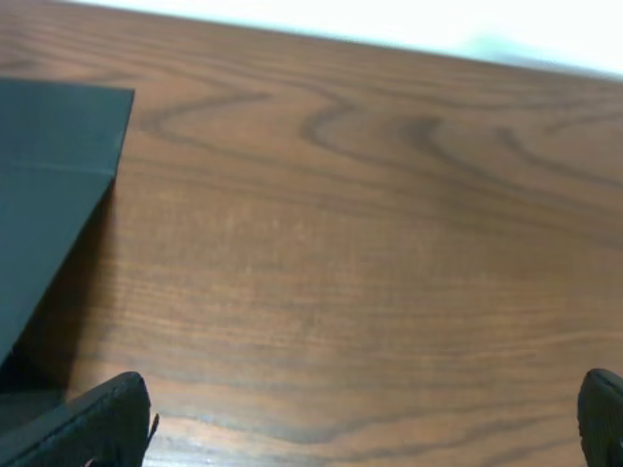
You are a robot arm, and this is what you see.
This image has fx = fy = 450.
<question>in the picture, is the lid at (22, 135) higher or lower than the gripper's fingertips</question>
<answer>higher</answer>
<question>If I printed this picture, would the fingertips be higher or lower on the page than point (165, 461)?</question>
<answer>higher</answer>
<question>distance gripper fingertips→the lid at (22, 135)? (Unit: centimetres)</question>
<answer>40.2 centimetres</answer>
